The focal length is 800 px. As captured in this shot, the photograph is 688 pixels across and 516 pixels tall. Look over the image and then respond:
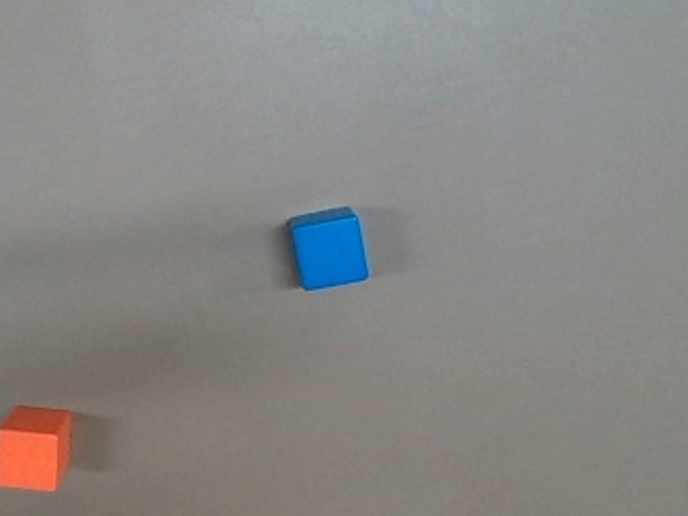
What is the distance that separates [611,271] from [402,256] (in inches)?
6.58

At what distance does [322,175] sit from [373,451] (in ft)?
0.782

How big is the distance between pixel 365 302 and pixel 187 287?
0.145 metres

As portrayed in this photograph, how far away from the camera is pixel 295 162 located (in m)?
0.622

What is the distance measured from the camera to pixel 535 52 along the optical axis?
2.046 feet

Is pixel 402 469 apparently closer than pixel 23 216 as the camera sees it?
No

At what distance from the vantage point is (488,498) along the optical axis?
0.699 meters

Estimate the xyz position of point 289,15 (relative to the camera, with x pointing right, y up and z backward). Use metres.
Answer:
(-0.042, 0.183, -0.598)

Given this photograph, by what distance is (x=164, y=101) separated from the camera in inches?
23.66

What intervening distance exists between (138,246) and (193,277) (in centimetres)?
5.1

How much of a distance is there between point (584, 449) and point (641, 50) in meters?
0.325

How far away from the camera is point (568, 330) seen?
67.3 centimetres

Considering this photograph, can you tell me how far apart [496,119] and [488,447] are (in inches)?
10.70

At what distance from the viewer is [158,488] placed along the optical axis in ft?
2.185

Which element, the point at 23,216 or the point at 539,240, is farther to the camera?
the point at 539,240

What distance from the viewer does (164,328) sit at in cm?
63.8

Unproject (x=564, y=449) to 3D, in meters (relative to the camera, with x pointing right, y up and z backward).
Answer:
(0.182, -0.161, -0.695)

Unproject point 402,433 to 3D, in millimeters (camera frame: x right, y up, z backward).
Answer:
(47, -147, -678)

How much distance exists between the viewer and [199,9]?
59.0 centimetres

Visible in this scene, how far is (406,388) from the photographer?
0.670 meters
